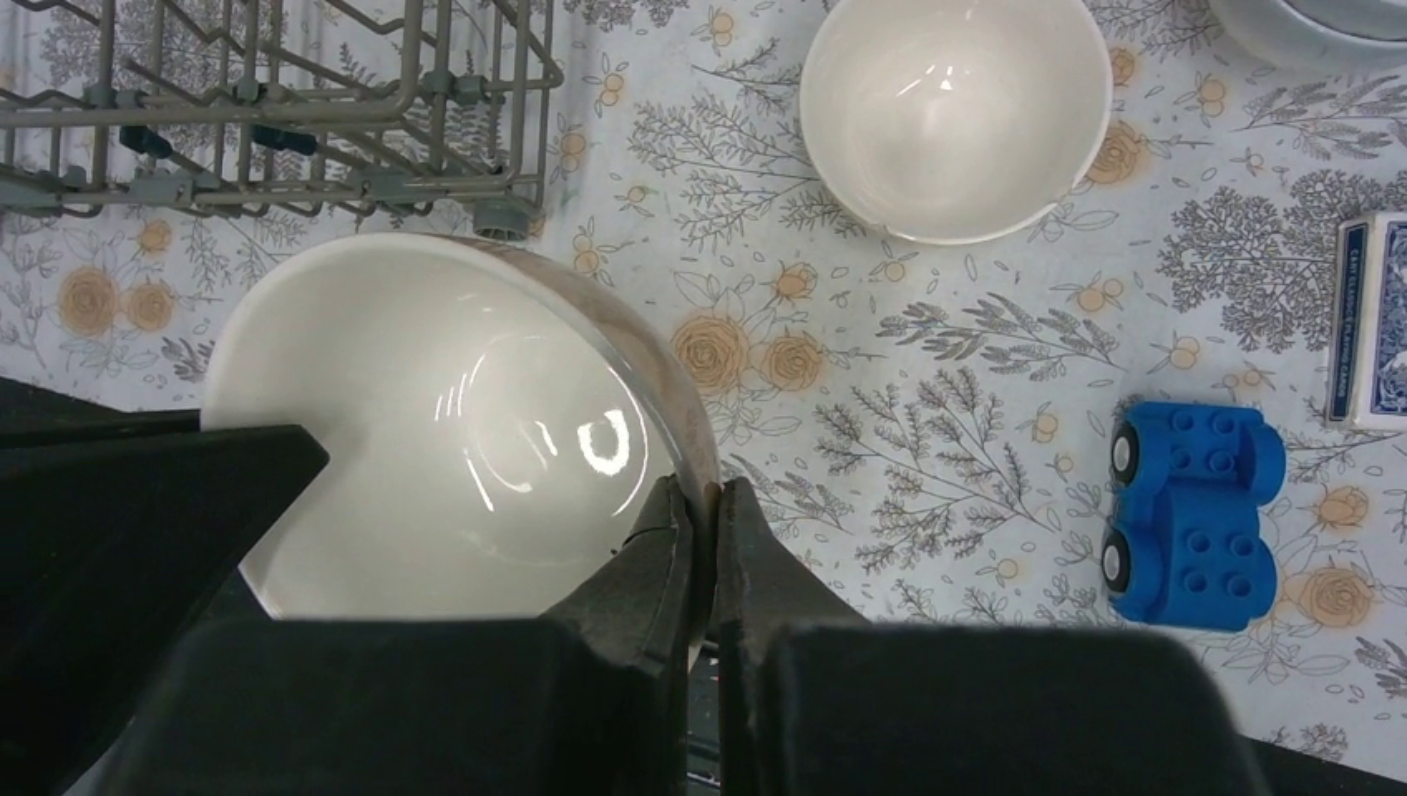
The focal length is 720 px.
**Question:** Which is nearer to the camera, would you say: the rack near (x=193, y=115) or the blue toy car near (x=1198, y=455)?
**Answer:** the rack

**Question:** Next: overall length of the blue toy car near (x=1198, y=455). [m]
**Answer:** 0.091 m

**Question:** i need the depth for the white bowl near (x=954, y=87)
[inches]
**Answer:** 12.8 in

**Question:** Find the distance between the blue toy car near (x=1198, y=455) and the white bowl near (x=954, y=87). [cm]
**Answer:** 19.3 cm

